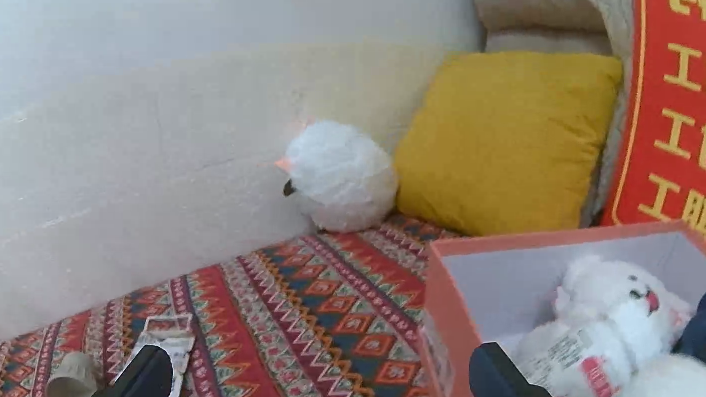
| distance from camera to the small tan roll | 29 centimeters |
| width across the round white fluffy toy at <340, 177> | 19 centimeters |
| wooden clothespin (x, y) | not in this picture |
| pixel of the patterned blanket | <302, 380> |
